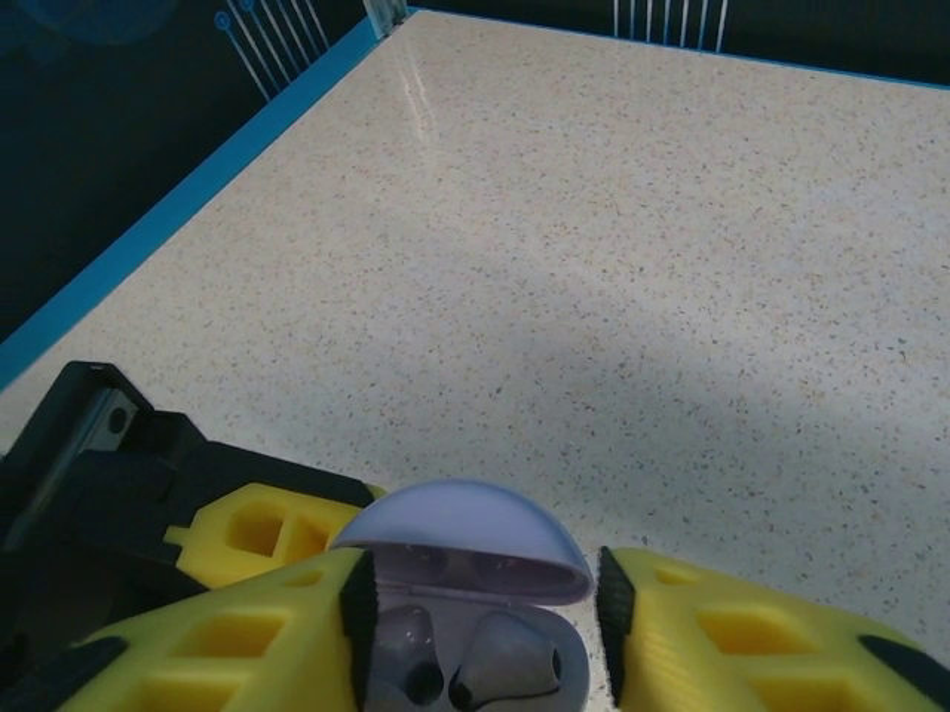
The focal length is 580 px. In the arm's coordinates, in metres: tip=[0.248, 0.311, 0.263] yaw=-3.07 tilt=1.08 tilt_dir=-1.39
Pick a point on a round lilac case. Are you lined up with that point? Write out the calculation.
Round lilac case: at (469, 555)
Spot straight below the gripper: (498, 593)
Error right in the picture ~ -0.004 m
Error up in the picture ~ 0.005 m
Picture right, in the arm's axes = (cos(yaw), sin(yaw)) = (cos(-3.07), sin(-3.07)) = (-0.997, -0.072)
Picture up, in the arm's axes = (-sin(yaw), cos(yaw)) = (0.072, -0.997)
Move = error right * picture right + error up * picture up = -0.004 * (-0.997, -0.072) + 0.005 * (0.072, -0.997) = (0.004, -0.005) m
New position = tip + move = (0.248, 0.311) + (0.004, -0.005) = (0.252, 0.306) m
Length of the move = sqrt(0.004**2 + (-0.005)**2) = 0.006 m
Lined up (within 0.02 m)? 0.006 < 0.02, so yes
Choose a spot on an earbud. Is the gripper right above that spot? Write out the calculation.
Earbud: at (509, 663)
Spot straight below the gripper: (498, 593)
Error right in the picture ~ 0.001 m
Error up in the picture ~ -0.011 m
Picture right, in the arm's axes = (cos(yaw), sin(yaw)) = (cos(-3.07), sin(-3.07)) = (-0.997, -0.072)
Picture up, in the arm's axes = (-sin(yaw), cos(yaw)) = (0.072, -0.997)
Move = error right * picture right + error up * picture up = 0.001 * (-0.997, -0.072) + (-0.011) * (0.072, -0.997) = (-0.002, 0.011) m
New position = tip + move = (0.248, 0.311) + (-0.002, 0.011) = (0.246, 0.322) m
Length of the move = sqrt((-0.002)**2 + 0.011**2) = 0.011 m
Lined up (within 0.02 m)? 0.011 < 0.02, so yes
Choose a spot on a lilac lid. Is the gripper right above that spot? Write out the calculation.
Lilac lid: at (447, 537)
Spot straight below the gripper: (498, 593)
Error right in the picture ~ -0.007 m
Error up in the picture ~ 0.006 m
Picture right, in the arm's axes = (cos(yaw), sin(yaw)) = (cos(-3.07), sin(-3.07)) = (-0.997, -0.072)
Picture up, in the arm's axes = (-sin(yaw), cos(yaw)) = (0.072, -0.997)
Move = error right * picture right + error up * picture up = -0.007 * (-0.997, -0.072) + 0.006 * (0.072, -0.997) = (0.007, -0.005) m
New position = tip + move = (0.248, 0.311) + (0.007, -0.005) = (0.255, 0.306) m
Length of the move = sqrt(0.007**2 + (-0.005)**2) = 0.009 m
Lined up (within 0.02 m)? 0.009 < 0.02, so yes
